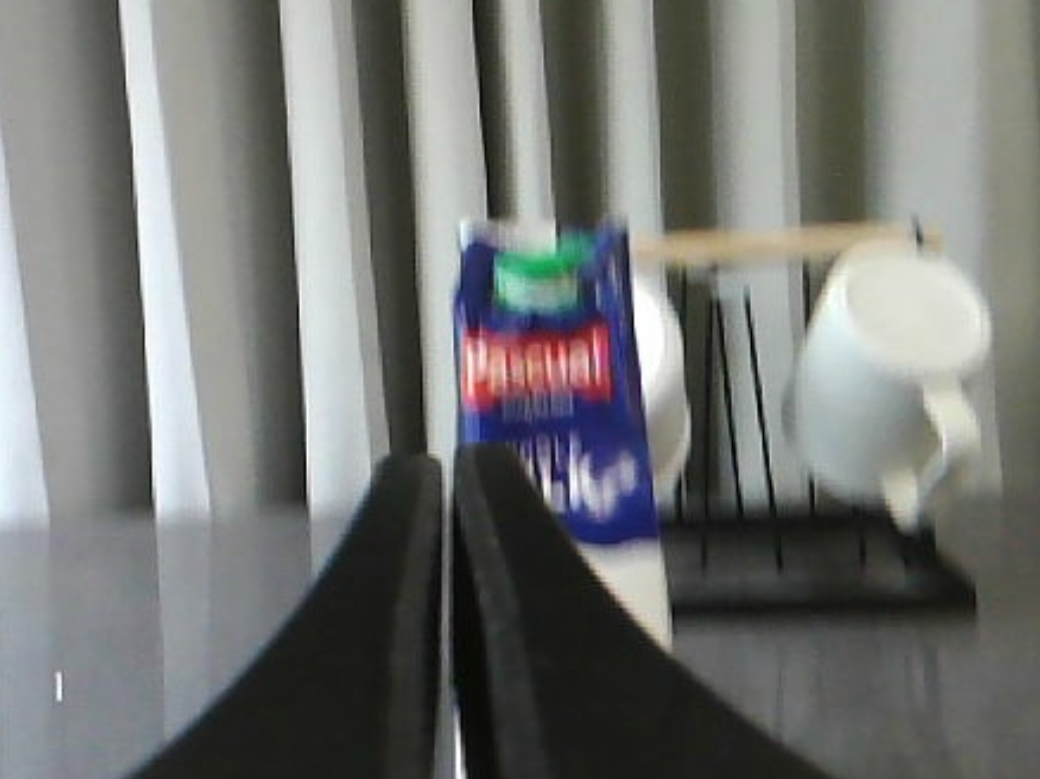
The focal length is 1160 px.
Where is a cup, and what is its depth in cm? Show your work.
Position in the image: (882, 426)
Opposite edges: (851, 500), (944, 256)
Span in the image = √((944 - 851)² + (500 - 256)²) = 261 px
True span ≈ 12.9 cm
Distance from the camera = focal length · true span / span in the image = 1160 · 12.9 / 261 = 57.3 cm
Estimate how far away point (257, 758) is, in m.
0.07
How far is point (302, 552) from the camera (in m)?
0.71
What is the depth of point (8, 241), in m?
0.78
